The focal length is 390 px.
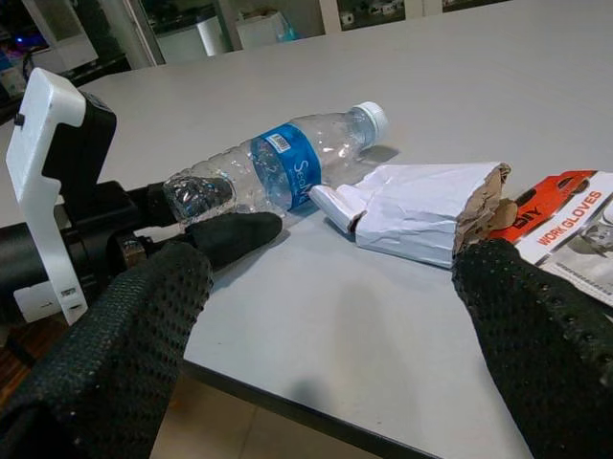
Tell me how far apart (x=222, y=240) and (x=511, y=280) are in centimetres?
16.0

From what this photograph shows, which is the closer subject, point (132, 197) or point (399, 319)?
point (399, 319)

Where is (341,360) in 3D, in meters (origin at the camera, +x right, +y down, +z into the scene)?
(0.016, 0.058, 0.160)

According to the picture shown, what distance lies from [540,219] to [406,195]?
6.3 centimetres

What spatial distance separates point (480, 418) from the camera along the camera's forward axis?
0.419 ft

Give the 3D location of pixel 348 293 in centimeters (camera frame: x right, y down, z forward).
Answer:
(2.2, 3.5, 18.9)

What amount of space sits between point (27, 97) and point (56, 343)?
0.14 metres

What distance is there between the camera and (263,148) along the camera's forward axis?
23.8 cm

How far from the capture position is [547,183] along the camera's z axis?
0.641 feet

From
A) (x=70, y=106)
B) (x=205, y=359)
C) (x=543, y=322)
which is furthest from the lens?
(x=205, y=359)

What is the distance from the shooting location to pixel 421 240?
18.4 centimetres

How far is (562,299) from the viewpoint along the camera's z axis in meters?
0.07

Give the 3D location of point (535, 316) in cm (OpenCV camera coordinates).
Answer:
(4.2, 1.7, 6.9)

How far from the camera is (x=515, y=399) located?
7.5cm

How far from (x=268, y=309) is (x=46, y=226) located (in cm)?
10.5

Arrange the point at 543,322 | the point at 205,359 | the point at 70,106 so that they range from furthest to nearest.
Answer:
the point at 205,359 → the point at 70,106 → the point at 543,322

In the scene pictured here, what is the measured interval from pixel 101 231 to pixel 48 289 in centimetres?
3.3

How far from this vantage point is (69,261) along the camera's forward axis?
167mm

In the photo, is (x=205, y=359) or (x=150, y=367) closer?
(x=150, y=367)

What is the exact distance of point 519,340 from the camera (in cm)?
7.4

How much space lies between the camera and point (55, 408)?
0.05 m

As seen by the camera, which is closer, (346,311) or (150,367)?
(150,367)
